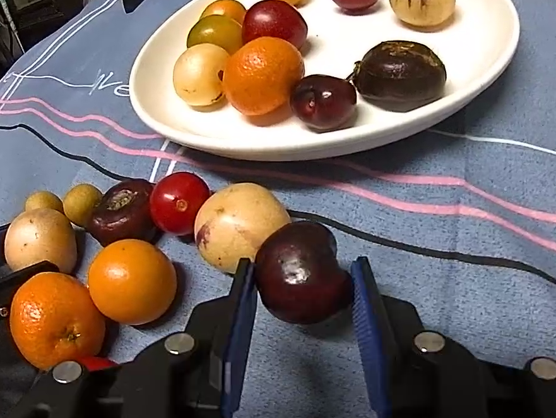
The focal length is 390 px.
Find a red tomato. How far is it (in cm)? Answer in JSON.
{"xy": [176, 198], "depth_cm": 16.7}
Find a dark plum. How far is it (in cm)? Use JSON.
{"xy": [323, 101], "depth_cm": 17.9}
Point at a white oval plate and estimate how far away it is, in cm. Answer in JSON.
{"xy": [477, 44], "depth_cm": 20.8}
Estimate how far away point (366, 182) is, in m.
0.18
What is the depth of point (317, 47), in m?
0.26
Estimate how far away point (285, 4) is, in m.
0.23
